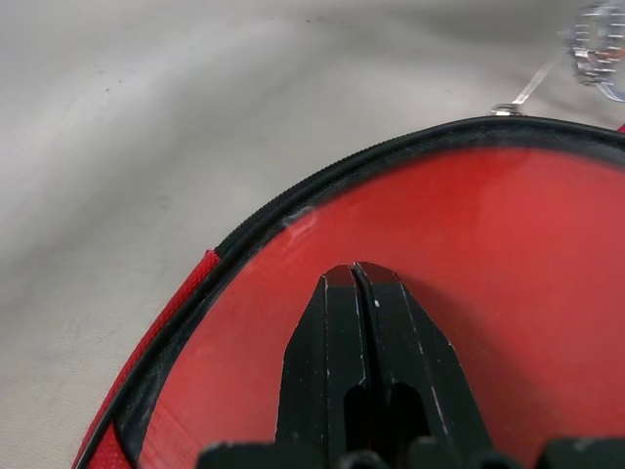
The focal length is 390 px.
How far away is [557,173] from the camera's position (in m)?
0.113

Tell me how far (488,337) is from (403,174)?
0.052m

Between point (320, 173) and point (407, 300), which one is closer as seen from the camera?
point (407, 300)

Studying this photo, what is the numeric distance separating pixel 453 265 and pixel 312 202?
44 millimetres

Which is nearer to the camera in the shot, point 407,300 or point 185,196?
point 407,300

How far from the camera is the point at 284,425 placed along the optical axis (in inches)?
2.29

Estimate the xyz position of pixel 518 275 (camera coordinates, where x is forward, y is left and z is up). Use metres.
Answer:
(0.101, -0.056, -0.011)

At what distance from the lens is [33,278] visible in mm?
148

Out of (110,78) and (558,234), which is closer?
(558,234)

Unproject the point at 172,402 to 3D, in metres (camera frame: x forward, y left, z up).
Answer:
(0.097, 0.034, -0.042)

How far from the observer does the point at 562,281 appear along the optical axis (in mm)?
99

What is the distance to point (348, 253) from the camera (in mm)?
111

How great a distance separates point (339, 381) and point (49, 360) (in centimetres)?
11.5

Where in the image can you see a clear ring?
[599,45]

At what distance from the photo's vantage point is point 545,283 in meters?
0.099

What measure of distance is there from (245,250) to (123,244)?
0.216 feet

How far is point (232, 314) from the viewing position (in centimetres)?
10.5

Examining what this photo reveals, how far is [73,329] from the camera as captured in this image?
5.26 inches
